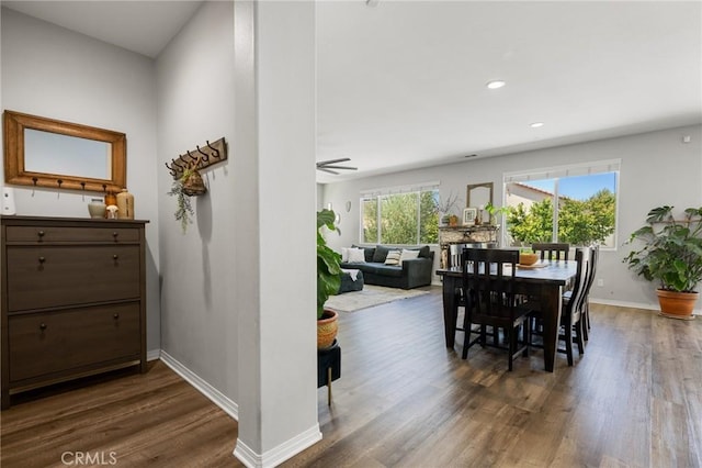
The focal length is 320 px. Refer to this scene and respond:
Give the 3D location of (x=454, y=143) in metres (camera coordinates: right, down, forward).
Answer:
(1.75, -1.53, 5.36)

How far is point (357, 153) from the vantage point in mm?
6012

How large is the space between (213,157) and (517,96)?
323 centimetres

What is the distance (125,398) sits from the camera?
2080mm

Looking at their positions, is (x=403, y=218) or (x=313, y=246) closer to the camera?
(x=313, y=246)

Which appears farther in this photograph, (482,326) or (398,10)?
(482,326)

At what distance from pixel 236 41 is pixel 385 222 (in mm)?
6873

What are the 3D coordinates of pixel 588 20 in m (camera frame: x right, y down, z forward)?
(1.68, -1.51, 2.25)

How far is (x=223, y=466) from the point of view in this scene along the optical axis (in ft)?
4.82

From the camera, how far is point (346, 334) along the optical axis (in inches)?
138

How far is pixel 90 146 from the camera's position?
248 cm

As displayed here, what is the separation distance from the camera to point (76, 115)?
242 cm

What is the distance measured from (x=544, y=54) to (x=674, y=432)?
2.76 metres

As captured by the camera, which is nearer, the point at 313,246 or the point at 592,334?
the point at 313,246

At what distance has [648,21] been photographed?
226 cm

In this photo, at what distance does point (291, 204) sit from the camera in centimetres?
152

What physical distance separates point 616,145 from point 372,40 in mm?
4673

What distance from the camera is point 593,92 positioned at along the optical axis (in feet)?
11.0

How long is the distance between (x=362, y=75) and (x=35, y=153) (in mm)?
2680

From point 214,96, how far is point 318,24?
37.0 inches

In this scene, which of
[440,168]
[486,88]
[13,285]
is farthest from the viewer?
[440,168]

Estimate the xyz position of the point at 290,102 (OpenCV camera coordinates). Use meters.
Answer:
(-0.29, -0.63, 1.52)

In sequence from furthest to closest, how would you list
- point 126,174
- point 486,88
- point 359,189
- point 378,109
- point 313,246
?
1. point 359,189
2. point 378,109
3. point 486,88
4. point 126,174
5. point 313,246
